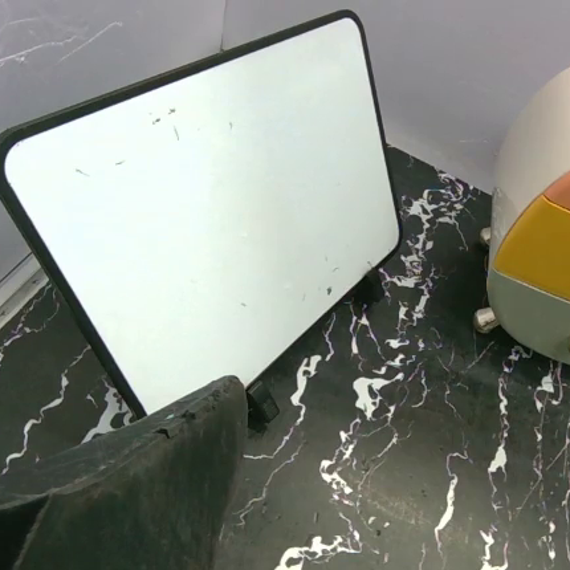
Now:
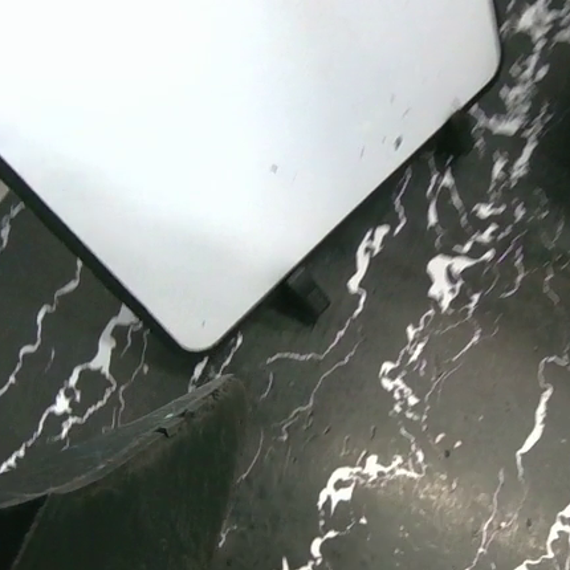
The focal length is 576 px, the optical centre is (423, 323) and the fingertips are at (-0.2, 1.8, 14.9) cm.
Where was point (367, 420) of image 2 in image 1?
[311, 508]
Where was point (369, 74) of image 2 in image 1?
[310, 241]
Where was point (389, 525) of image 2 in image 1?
out of view
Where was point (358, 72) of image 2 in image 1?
[303, 239]
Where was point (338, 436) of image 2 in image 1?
[288, 522]
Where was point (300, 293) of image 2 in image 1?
[257, 402]
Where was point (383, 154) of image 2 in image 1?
[319, 298]
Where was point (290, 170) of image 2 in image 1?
[252, 306]
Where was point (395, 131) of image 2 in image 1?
[327, 283]
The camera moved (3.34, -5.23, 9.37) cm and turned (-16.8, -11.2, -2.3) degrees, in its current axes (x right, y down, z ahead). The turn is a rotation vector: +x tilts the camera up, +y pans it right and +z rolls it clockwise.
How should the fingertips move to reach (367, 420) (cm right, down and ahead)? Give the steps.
Match in image 1: (311, 508)
Lens distortion: small
Corrected for the turn = (311, 508) rotated by (16.8, 11.2, 2.3) degrees = (425, 329)
Parallax in y = 329 - 420 = -91 px
Pixels from centre = 329 - 323 = 6 px
Depth = (focal length * move down - pixels from centre * move ahead) / parallax = (576 * (-5.23) - 6 * 9.37) / (-91) = (-3012.48 - 56.22) / (-91) = -3068.7 / (-91) = 33.7 cm
Right of the camera = (x - centre x) * depth / focal length = (367 - 423) * 33.7 / 576 = -3.3 cm
Down from the camera = (y - centre y) * depth / focal length = (420 - 323) * 33.7 / 576 = 5.7 cm
From the fingertips = (right, down, depth) - fingertips = (-3.3, 5.7, 33.7) - (-0.2, 1.8, 14.9) = (-3.1, 3.9, 18.8) cm
Between the fingers? no
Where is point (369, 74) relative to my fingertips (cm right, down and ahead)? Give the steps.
Match in image 1: (310, 241)
Lens distortion: small
Corrected for the turn = (310, 241) rotated by (16.8, 11.2, 2.3) degrees = (427, 56)
Parallax in x = 427 - 369 = 58 px
Pixels from centre = 427 - 423 = 4 px
Depth = (focal length * move right - pixels from centre * move ahead) / parallax = (576 * 3.34 - 4 * 9.37) / 58 = (1923.84 - 37.48) / 58 = 1886.36 / 58 = 32.5 cm
Right of the camera = (x - centre x) * depth / focal length = (369 - 423) * 32.5 / 576 = -3.0 cm
Down from the camera = (y - centre y) * depth / focal length = (74 - 323) * 32.5 / 576 = -14.0 cm
From the fingertips = (right, down, depth) - fingertips = (-3.0, -14.0, 32.5) - (-0.2, 1.8, 14.9) = (-2.8, -15.8, 17.6) cm
Between the fingers? no
